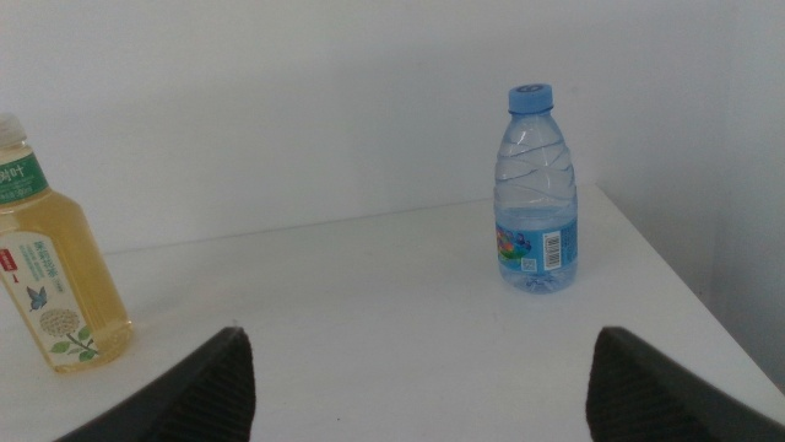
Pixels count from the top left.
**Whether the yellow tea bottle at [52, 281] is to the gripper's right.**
no

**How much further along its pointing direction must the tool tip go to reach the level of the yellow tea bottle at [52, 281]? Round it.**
28 cm

